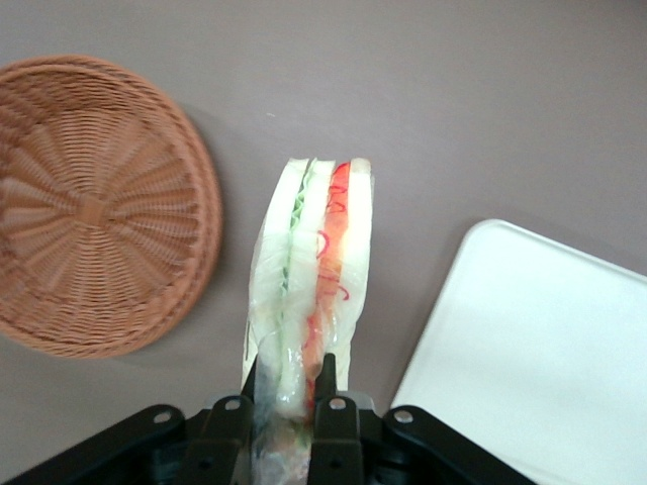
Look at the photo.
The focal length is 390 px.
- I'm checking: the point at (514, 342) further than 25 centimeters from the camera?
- Yes
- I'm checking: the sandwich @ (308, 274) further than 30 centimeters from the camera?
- No
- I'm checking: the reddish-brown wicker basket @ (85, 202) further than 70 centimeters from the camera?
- No
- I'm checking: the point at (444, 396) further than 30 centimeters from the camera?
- Yes
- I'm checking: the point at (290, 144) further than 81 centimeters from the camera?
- No
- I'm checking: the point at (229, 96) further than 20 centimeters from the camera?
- Yes
